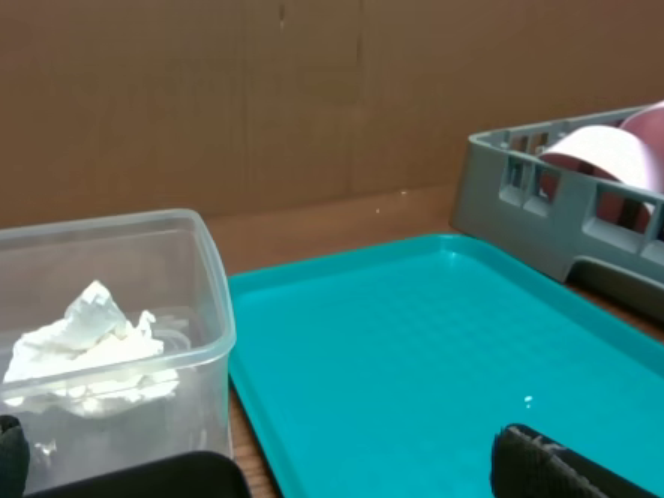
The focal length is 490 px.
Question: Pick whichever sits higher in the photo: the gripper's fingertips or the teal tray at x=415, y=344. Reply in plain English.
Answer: The teal tray at x=415, y=344 is higher in the photo.

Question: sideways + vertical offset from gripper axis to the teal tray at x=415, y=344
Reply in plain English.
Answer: In gripper coordinates, pointing the fingers straight at the teal tray at x=415, y=344 calls for a shift of 12.1 cm to the right and 14.7 cm down.

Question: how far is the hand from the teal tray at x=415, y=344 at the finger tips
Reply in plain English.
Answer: The teal tray is located 31.3 cm from the end effector's fingertips.

